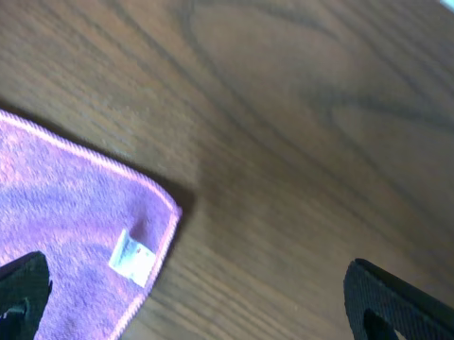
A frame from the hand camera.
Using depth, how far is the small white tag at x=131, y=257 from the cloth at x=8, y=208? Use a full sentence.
Taking depth into account, the small white tag at x=131, y=257 and the cloth at x=8, y=208 are 7.8 centimeters apart.
